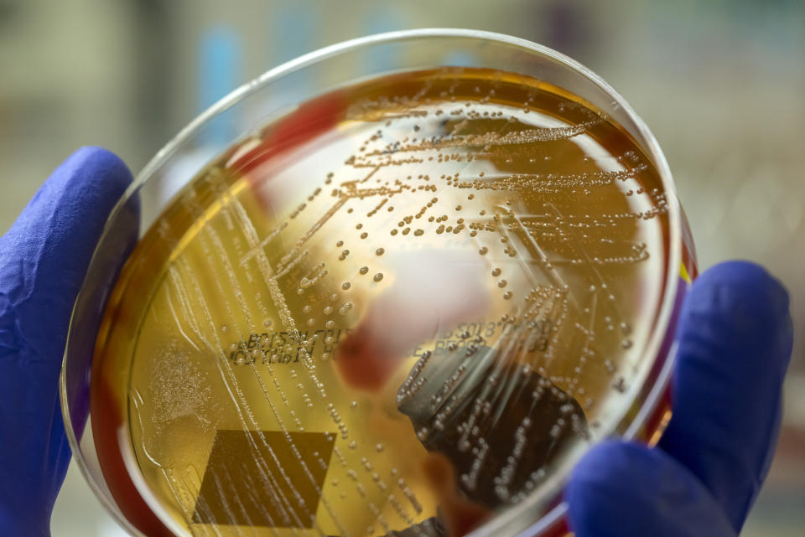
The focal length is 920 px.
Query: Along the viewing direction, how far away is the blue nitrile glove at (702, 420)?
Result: ~13.4cm.
